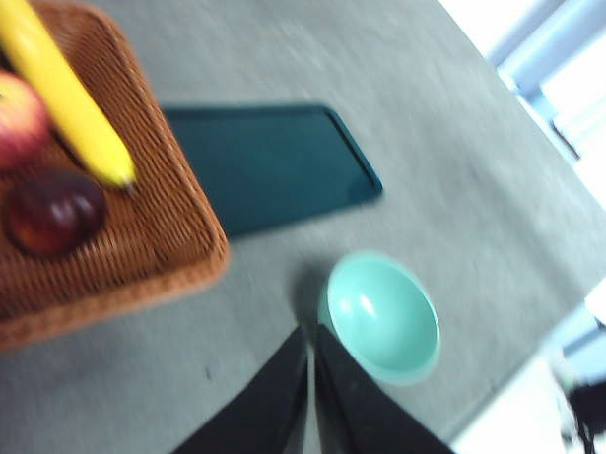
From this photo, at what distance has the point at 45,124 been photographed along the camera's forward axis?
1.076ft

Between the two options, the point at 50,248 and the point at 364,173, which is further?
the point at 364,173

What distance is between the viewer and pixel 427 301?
17.08 inches

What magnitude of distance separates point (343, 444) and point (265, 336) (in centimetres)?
32.1

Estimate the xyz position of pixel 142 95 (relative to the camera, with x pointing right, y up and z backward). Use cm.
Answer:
(-13.6, 11.2, -38.5)

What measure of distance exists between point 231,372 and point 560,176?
31.71 inches

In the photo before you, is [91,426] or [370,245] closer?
[91,426]

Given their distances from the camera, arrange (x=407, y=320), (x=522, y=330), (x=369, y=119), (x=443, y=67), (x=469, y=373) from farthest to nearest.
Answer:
(x=443, y=67), (x=369, y=119), (x=522, y=330), (x=469, y=373), (x=407, y=320)

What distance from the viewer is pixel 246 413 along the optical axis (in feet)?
0.261

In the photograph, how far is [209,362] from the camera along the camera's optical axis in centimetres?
35.6

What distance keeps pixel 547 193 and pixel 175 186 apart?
0.714 m

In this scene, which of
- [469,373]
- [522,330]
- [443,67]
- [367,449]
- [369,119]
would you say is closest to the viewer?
[367,449]

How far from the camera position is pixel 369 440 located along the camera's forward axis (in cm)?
7.1

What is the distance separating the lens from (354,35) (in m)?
0.773

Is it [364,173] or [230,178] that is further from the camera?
[364,173]

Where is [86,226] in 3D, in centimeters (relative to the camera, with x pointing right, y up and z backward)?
(-14.7, 0.1, -30.9)

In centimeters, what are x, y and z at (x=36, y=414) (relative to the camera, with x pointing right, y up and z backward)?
(-16.8, -11.9, -28.7)

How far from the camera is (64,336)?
12.50 inches

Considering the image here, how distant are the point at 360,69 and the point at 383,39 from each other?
14.8 centimetres

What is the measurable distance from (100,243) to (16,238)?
61 millimetres

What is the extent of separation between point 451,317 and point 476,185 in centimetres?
27.4

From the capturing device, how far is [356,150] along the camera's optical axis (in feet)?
1.941

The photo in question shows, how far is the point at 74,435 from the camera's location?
0.951 ft
